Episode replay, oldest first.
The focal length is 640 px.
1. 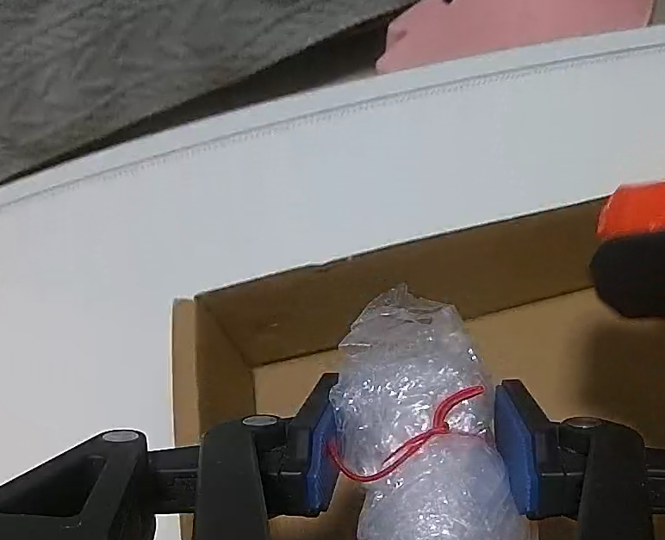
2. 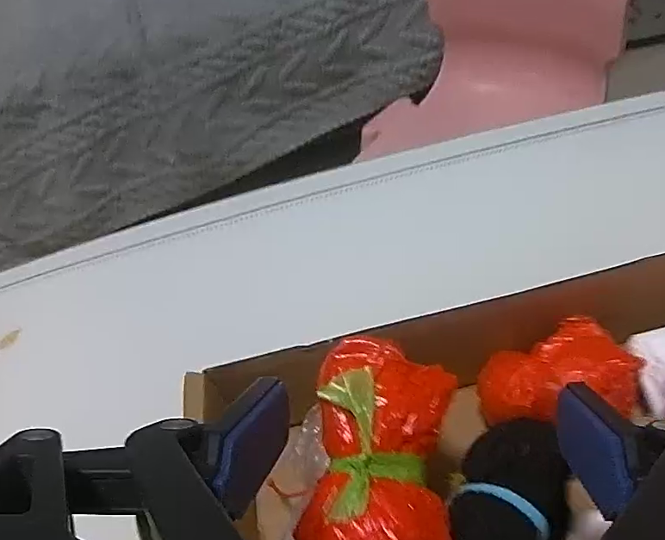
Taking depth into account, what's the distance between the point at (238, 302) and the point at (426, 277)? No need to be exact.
Roughly 91 mm
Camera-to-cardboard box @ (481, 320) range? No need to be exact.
Roughly 223 mm
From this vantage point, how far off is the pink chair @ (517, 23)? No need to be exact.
Roughly 743 mm
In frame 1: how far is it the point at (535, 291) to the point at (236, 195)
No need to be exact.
Roughly 134 mm
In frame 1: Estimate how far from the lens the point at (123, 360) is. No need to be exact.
Roughly 236 mm
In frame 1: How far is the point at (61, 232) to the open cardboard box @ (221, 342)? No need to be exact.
Roughly 136 mm
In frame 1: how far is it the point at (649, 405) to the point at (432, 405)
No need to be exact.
Roughly 96 mm
